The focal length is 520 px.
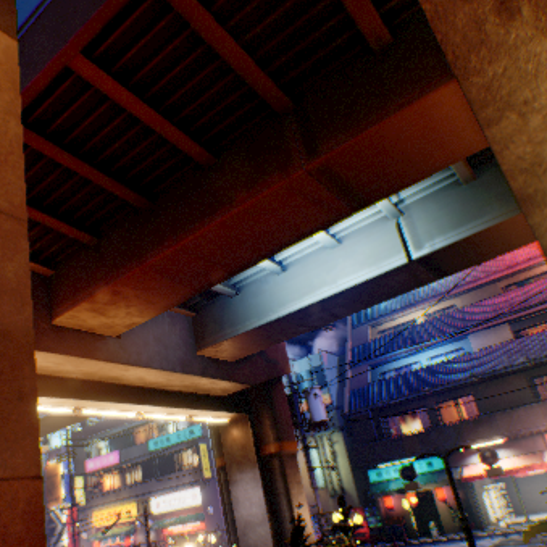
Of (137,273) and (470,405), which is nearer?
(137,273)

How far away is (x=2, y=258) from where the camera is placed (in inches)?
109

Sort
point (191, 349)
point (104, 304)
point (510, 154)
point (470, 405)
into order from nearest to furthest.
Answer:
point (510, 154) < point (104, 304) < point (191, 349) < point (470, 405)

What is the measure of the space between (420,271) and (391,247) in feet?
3.72

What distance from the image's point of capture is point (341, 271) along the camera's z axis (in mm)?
14391

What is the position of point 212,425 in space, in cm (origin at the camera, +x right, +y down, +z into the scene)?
(-264, 649, 2105)

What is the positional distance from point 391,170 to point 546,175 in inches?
95.1

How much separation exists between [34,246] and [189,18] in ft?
22.2

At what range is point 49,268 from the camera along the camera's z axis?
1225cm

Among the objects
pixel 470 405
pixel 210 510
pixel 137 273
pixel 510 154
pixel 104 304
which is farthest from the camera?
pixel 210 510

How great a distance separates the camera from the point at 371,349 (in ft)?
112

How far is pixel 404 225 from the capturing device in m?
13.8

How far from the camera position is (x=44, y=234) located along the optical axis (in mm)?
11701

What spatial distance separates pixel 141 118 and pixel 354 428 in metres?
25.6

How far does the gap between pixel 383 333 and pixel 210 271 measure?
1082 inches

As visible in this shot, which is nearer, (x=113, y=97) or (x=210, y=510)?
(x=113, y=97)

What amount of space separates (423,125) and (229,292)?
8.46 meters

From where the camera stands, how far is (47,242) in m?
12.0

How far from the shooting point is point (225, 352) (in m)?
17.0

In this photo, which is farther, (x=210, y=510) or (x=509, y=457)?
(x=210, y=510)

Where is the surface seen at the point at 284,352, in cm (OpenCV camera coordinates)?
(38, 339, 2136)

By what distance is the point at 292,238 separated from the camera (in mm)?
11028

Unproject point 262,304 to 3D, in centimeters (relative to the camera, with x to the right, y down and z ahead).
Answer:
(-41, 100, 1550)
